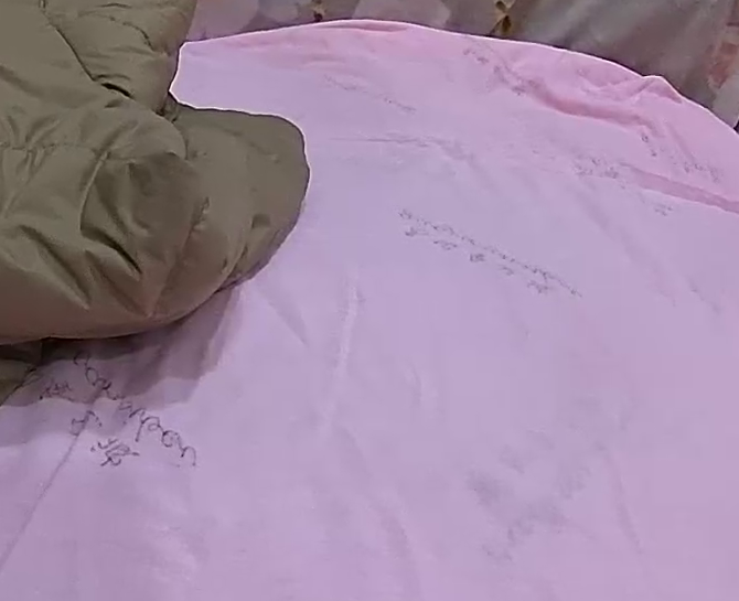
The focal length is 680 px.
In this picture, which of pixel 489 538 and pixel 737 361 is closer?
pixel 489 538

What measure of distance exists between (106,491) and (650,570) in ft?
0.532

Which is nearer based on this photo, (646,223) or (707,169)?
(646,223)

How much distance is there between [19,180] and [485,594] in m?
0.175

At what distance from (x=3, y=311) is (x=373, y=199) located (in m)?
0.247

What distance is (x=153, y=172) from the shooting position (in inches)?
7.17

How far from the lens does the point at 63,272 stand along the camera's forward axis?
17.5 centimetres

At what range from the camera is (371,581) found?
6.34 inches

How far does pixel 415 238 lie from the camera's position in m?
0.348

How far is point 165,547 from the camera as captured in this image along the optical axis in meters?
0.157

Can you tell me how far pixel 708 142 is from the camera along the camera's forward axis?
66.8cm

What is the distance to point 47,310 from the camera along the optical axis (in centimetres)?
17.5

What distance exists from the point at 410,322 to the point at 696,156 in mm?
533

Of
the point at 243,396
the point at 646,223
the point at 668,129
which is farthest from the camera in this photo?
the point at 668,129

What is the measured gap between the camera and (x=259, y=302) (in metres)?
0.267

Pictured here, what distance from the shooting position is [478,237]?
14.29 inches

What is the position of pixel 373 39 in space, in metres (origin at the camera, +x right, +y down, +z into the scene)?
(0.019, -0.280, 0.695)

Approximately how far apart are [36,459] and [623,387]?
22.1 cm

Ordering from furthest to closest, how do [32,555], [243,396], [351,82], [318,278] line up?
[351,82]
[318,278]
[243,396]
[32,555]

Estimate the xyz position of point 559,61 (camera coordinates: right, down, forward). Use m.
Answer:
(0.225, -0.271, 0.712)

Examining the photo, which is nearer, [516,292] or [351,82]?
[516,292]

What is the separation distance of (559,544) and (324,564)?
0.072 metres

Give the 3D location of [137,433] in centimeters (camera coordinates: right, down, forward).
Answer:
(-6.9, 3.9, 19.0)
